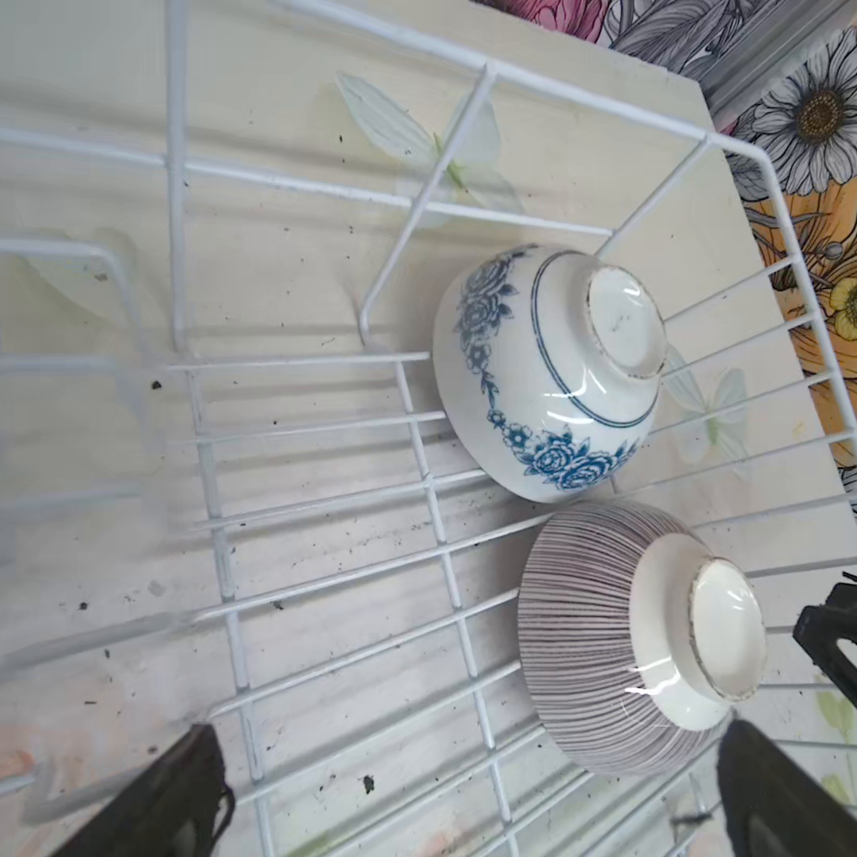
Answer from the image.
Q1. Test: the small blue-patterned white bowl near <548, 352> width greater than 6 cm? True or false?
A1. true

